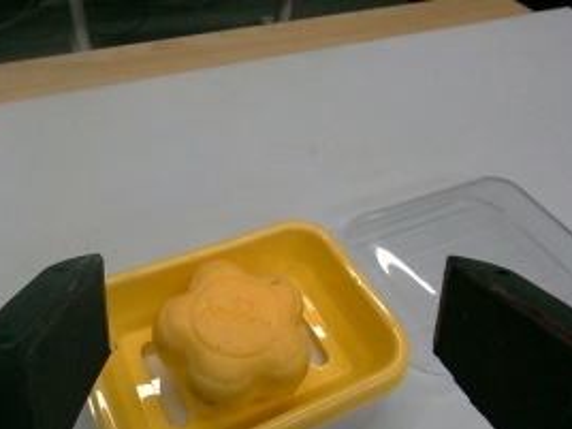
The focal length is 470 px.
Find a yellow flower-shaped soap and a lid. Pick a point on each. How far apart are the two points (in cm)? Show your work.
Yellow flower-shaped soap: at (229, 340), depth ≈ 17.6 cm
Lid: at (479, 220), depth ≈ 29.6 cm
Offset in the image plane ≈ 16.9 cm
Depth offset = 29.6 - 17.6 = 12.0 cm
Total distance = sqrt(offset in the image plane^2 + depth offset^2) = sqrt(16.9^2 + 12.0^2) = 20.7 cm
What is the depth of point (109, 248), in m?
0.257
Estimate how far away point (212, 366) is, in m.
0.171
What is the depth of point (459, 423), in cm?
21.2
